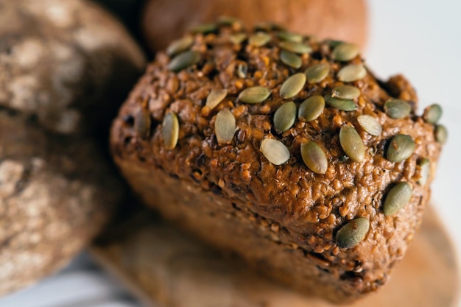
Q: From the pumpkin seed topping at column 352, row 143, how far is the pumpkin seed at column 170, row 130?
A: 6.5 cm
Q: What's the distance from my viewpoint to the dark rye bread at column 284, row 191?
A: 24.3 cm
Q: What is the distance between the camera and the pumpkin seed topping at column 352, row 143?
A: 24.3 cm
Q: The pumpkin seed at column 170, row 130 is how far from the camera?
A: 26.0 cm
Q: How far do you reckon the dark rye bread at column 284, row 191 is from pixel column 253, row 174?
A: 1.2 cm
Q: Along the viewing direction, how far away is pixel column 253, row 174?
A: 24.7 cm
